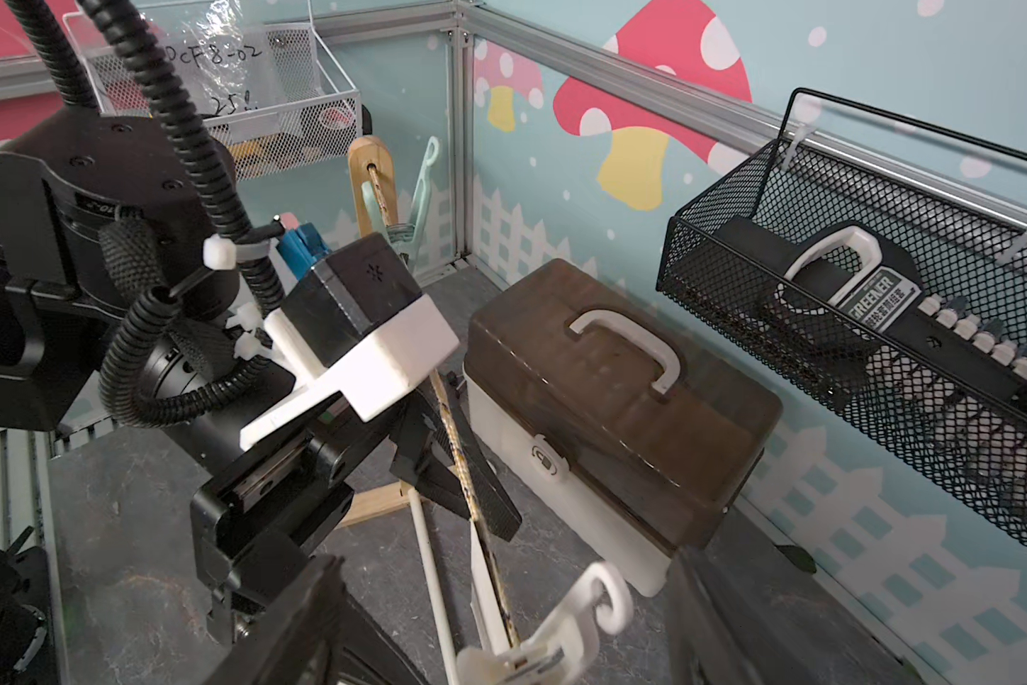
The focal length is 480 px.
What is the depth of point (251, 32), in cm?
53.4
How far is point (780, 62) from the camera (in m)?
0.445
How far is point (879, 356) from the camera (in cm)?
32.7
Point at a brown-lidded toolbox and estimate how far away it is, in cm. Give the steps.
Position in the image: (616, 415)
Edges: (469, 332), (728, 507)
Span in the image = sqrt((728 - 469)^2 + (507 - 332)^2) = 313 px
Real span: about 30.9 cm
Depth = focal length * real span / span in the image = 480 * 30.9 / 313 = 47.4 cm
